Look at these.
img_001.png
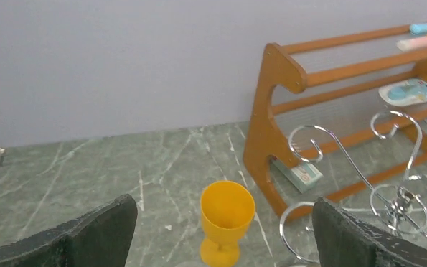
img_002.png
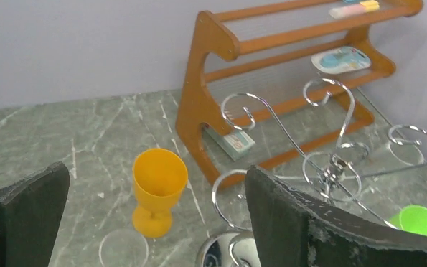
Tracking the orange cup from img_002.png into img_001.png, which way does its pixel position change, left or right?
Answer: right
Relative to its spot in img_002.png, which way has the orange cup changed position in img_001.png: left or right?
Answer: right
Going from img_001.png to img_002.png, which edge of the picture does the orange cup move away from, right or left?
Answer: right
